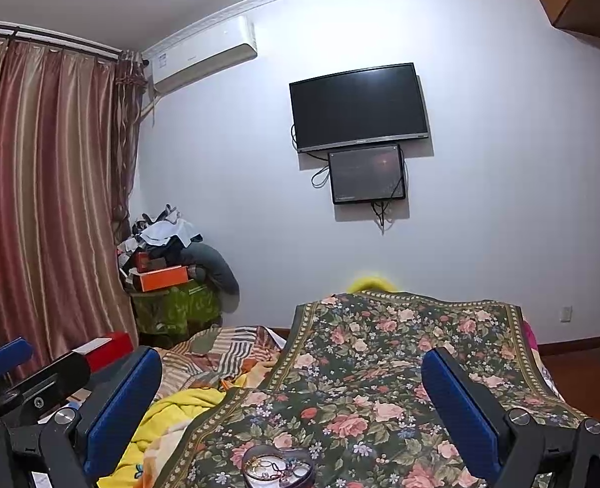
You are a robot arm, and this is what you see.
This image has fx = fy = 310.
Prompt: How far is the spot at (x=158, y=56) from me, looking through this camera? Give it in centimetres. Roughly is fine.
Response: about 191 centimeters

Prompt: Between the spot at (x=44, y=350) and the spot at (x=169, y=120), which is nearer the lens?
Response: the spot at (x=44, y=350)

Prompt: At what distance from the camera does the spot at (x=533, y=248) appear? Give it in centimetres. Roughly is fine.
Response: about 137 centimeters

